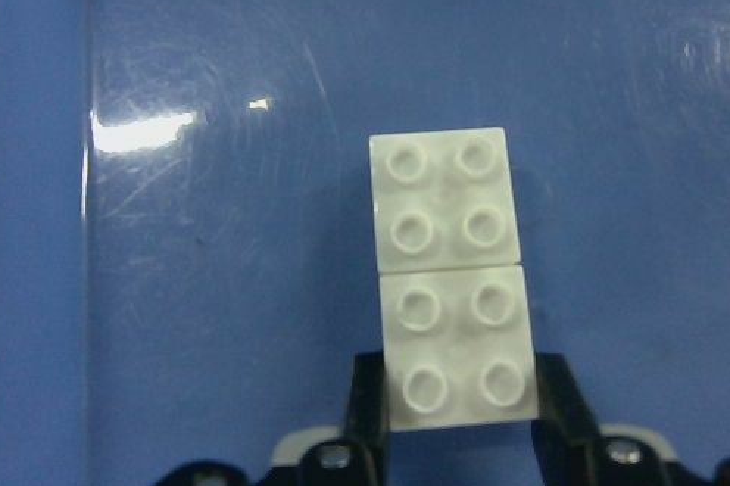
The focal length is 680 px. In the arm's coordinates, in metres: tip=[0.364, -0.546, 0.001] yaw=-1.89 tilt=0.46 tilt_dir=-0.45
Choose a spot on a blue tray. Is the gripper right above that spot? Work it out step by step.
Blue tray: pixel (24, 165)
Where the gripper would land: (459, 396)
Gap right in the image: about -0.100 m
Gap up in the image: about 0.052 m
Image right, in the arm's axes = (cos(yaw), sin(yaw)) = (cos(-1.89), sin(-1.89)) = (-0.314, -0.949)
Image up, in the arm's axes = (-sin(yaw), cos(yaw)) = (0.949, -0.314)
Move = gap right * image right + gap up * image up = -0.100 * (-0.314, -0.949) + 0.052 * (0.949, -0.314) = (0.081, 0.079) m
New position = tip + move = (0.364, -0.546) + (0.081, 0.079) = (0.445, -0.467) m
Distance to move = sqrt(0.081^2 + 0.079^2) = 0.113 m
Lined up (within 0.02 m)? 0.113 >= 0.02, so no
